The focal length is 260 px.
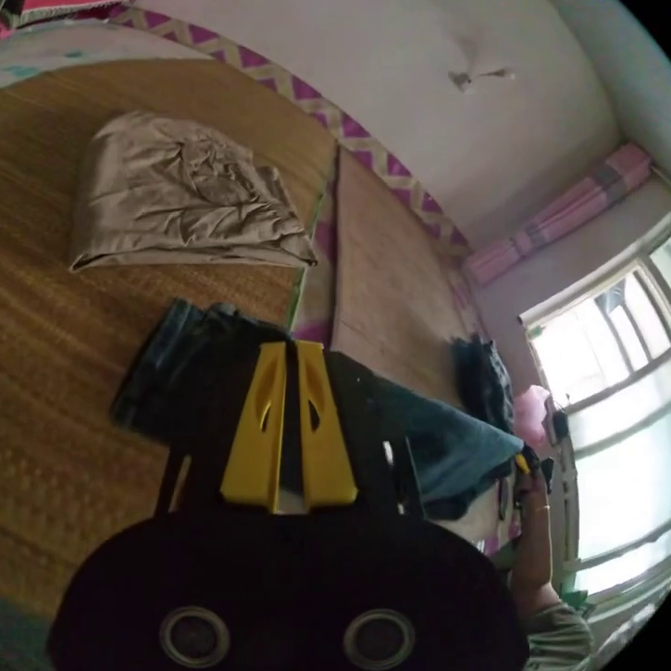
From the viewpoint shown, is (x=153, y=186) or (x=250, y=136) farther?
(x=250, y=136)

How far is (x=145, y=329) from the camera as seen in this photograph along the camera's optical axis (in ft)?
0.81

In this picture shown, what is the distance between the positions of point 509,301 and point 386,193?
3.873 feet

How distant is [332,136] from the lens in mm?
1382

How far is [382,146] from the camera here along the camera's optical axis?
1519 millimetres

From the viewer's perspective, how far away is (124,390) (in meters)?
0.20

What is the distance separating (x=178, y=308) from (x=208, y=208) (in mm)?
186

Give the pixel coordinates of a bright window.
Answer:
(643, 406)

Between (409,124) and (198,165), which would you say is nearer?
(198,165)

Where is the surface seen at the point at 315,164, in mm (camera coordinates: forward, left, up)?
(872, 59, 650)

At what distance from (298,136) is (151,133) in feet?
2.69

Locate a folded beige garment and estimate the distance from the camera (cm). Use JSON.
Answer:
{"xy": [180, 197], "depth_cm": 32.5}

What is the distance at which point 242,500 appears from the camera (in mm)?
56

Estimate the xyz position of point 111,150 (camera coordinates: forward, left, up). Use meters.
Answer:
(0.234, 0.320, 0.284)

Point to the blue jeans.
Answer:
(441,443)

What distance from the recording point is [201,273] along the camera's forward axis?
33.3 centimetres

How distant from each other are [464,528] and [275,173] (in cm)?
106.6

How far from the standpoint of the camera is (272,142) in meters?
0.72

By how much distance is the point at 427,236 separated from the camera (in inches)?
68.47

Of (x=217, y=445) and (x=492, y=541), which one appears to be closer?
(x=217, y=445)
